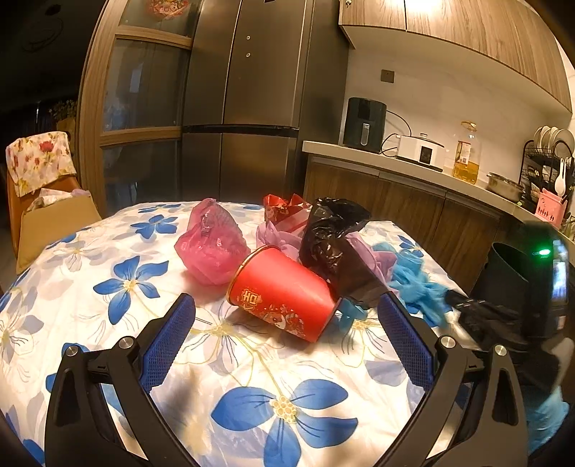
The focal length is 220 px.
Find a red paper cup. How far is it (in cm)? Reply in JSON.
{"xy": [270, 286], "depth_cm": 17.4}
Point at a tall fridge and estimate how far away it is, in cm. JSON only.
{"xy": [268, 70], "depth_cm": 73.2}
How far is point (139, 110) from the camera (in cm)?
86.6
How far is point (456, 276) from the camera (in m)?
0.770
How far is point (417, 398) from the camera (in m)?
0.128
